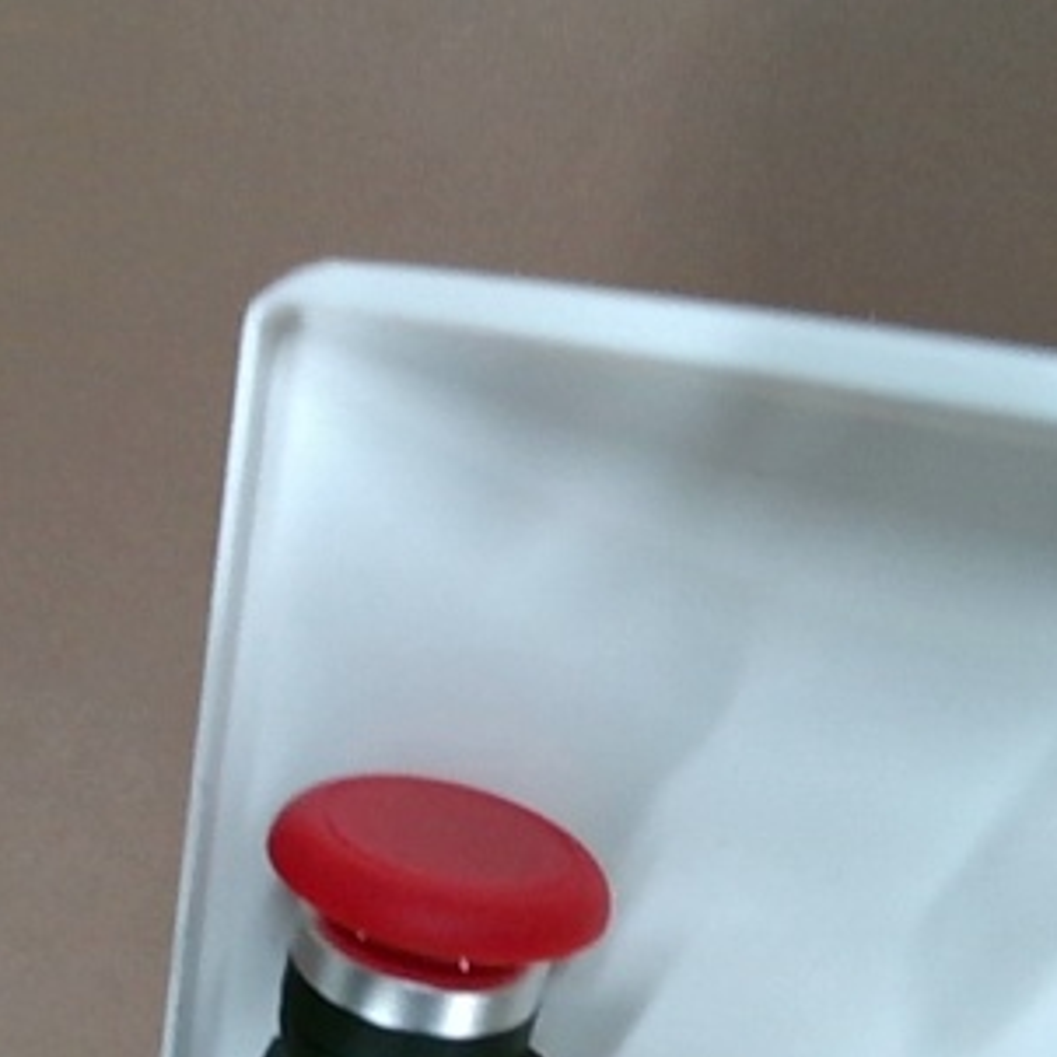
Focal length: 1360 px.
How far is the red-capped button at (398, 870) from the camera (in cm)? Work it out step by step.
True size ≈ 5.7 cm
Edge pixels: (267, 848), (608, 907)
Size in the image = √((608 − 267)² + (907 − 848)²) = 346 px
Depth = focal length × true size / size in the image = 1360 × 5.7 / 346 = 22.4 cm
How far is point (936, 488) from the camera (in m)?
0.223
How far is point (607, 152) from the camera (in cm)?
28.5
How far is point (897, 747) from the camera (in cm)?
23.7
